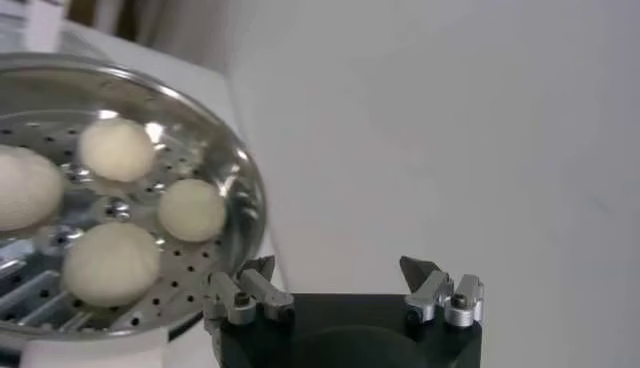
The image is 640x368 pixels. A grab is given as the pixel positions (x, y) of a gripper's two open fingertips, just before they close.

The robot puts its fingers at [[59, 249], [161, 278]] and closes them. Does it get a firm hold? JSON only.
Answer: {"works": true}

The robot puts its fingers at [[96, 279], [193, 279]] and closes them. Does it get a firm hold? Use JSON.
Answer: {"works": false, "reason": "finger_hits_object"}

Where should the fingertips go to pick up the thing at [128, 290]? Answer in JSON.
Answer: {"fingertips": [[56, 250], [161, 281]]}

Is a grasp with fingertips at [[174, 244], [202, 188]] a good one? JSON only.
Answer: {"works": true}

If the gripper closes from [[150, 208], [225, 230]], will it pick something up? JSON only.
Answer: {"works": true}

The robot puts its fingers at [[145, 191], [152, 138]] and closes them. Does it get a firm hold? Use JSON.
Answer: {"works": false, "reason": "slips"}

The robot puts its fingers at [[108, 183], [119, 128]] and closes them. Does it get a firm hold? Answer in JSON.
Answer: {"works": true}

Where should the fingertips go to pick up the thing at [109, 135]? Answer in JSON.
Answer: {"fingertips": [[75, 133], [159, 165]]}

